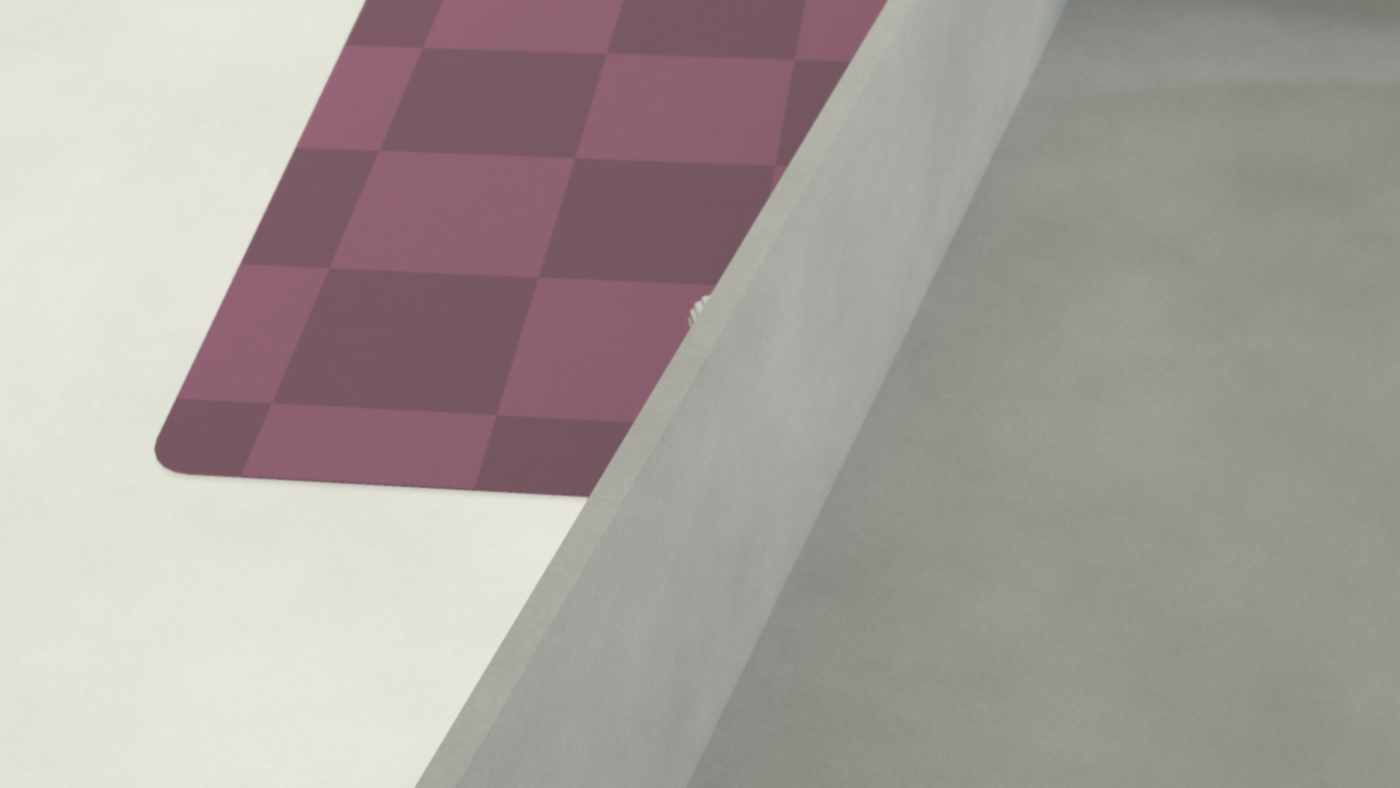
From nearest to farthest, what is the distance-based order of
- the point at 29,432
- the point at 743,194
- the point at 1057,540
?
the point at 1057,540
the point at 29,432
the point at 743,194

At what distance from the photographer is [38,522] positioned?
0.414m

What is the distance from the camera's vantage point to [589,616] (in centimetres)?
29.7

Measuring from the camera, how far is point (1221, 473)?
0.407m

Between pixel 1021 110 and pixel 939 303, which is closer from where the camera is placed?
pixel 939 303

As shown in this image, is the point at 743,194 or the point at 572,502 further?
the point at 743,194

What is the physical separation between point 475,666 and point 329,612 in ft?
0.097

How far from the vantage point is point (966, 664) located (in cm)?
37.4

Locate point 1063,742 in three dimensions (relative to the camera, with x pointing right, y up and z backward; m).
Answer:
(0.057, -0.055, -0.360)

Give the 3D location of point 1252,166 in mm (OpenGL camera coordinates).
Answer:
(116, 48, -481)

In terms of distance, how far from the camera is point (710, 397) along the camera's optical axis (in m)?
0.328

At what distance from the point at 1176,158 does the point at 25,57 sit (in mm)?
267

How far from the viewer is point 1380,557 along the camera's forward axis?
1.277ft

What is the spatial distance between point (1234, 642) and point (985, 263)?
11.1 centimetres

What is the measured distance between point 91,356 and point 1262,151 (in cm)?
24.5

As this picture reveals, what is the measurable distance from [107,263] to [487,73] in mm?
101

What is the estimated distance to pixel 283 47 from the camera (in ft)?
1.775

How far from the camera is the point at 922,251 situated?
442 mm

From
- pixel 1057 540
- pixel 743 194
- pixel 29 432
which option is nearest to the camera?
pixel 1057 540

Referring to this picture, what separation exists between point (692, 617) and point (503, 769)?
69mm

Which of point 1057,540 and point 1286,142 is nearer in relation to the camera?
point 1057,540

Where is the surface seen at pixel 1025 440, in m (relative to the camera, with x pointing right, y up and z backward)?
(0.059, -0.008, -0.416)

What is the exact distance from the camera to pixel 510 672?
10.91 inches
